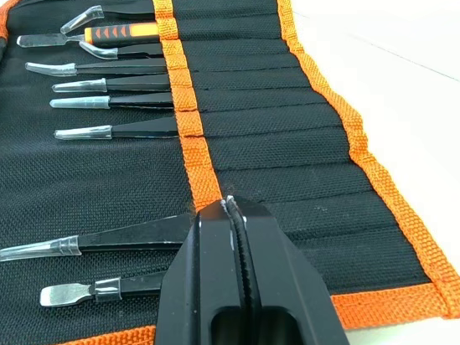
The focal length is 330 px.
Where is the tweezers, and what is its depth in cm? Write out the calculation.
Position in the image: (141, 66)
Edge pixels: (29, 70), (165, 66)
Span in the image = √((165 - 29)² + (70 - 66)²) = 136 px
Real span ≈ 6.6 cm
Depth = focal length · real span / span in the image = 330 · 6.6 / 136 = 16.0 cm
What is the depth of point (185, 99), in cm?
14.5
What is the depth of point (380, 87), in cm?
14.9
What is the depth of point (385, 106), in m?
0.139
